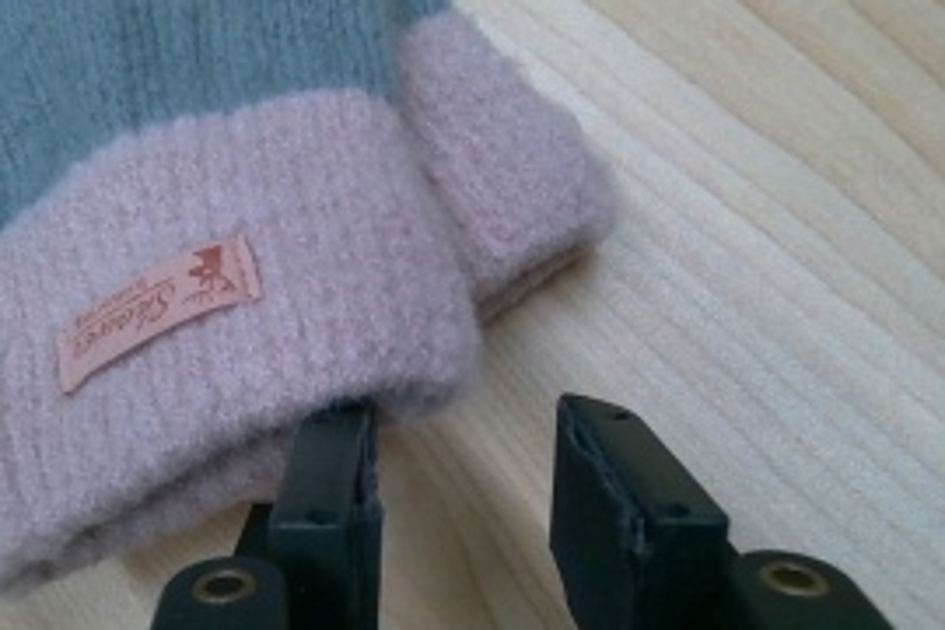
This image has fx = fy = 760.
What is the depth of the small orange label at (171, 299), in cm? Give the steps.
True size ≈ 3.1 cm
Endpoints: (62, 354), (253, 259)
Size in the image = sqrt((253 - 62)^2 + (354 - 259)^2) = 213 px
Depth = focal length * true size / size in the image = 760 * 3.1 / 213 = 11.1 cm
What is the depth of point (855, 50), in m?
0.140
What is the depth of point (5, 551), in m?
0.109
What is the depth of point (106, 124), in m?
0.122
